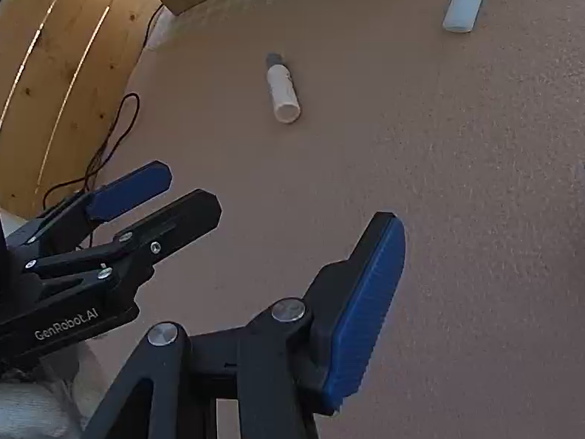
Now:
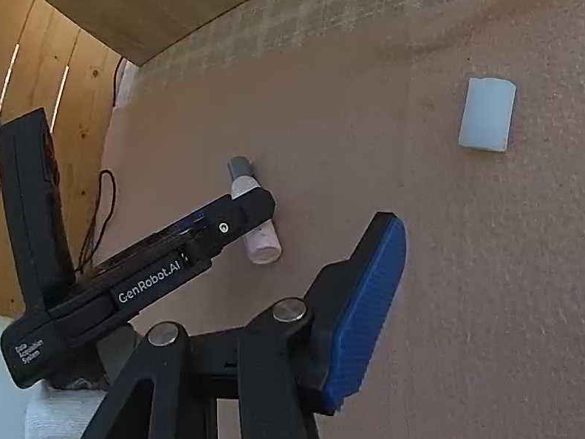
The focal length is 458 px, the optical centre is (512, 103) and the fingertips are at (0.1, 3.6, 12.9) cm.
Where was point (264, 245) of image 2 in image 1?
[288, 103]
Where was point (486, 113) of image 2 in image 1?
[462, 7]
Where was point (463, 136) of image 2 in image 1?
[446, 22]
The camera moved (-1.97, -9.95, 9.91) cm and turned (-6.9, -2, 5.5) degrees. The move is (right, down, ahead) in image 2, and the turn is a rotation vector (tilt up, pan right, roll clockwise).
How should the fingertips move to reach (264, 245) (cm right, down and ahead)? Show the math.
In image 1: (288, 103)
Lens distortion: too large to triangulate
Depth ≈ 21.7 cm
Right of the camera ≈ -13.7 cm
Down from the camera ≈ 7.8 cm
From the fingertips = (right, down, depth) - fingertips = (-13.7, 7.8, 21.7) - (0.1, 3.6, 12.9) = (-13.8, 4.2, 8.8) cm
Between the fingers? no
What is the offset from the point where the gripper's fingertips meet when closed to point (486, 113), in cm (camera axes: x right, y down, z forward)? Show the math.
In image 1: (462, 7)
Lens distortion: small
Corrected for the turn = (462, 7) rotated by (6.9, 2, -5.5) degrees = (465, -47)
Parallax in y = -47 - 113 = -160 px
Pixels from centre = -47 - 103 = -150 px
Depth = (focal length × move down - pixels from centre × move ahead) / parallax = (458 × (-9.95) - (-150) × 9.91) / (-160) = (-4557.1 - (-1486.5)) / (-160) = -3070.6 / (-160) = 19.2 cm
Right of the camera = (x - centre x) × depth / focal length = (486 - 512) × 19.2 / 458 = -1.1 cm
Down from the camera = (y - centre y) × depth / focal length = (113 - 103) × 19.2 / 458 = 0.4 cm
From the fingertips = (right, down, depth) - fingertips = (-1.1, 0.4, 19.2) - (0.1, 3.6, 12.9) = (-1.2, -3.2, 6.3) cm
Between the fingers? no
